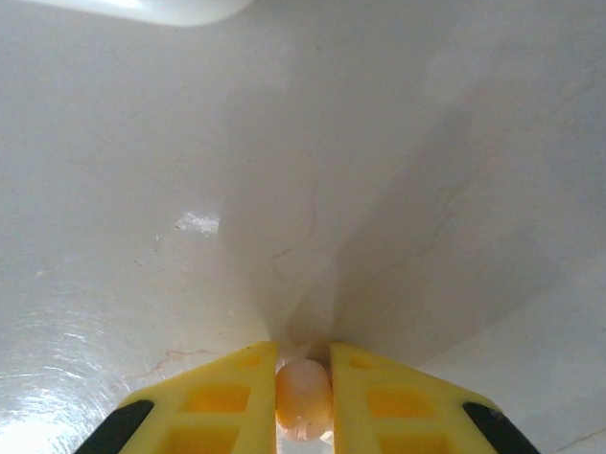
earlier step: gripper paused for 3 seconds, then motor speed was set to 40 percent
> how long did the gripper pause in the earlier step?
it paused for 3 seconds.
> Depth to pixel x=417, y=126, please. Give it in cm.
Close to 6.0 cm.
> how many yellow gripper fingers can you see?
two
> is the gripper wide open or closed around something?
closed around something
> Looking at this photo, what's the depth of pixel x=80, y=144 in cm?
It's roughly 6.7 cm from the lens.
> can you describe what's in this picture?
a yellow two-fingered gripper holds a small pale pinkish-orange rounded object over a shiny off-white surface with faint veins, with the edge of something white at the top left.
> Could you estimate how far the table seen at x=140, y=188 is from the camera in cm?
Estimated at 7.1 cm.
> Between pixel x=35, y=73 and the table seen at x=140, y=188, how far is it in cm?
Roughly 2.4 cm.
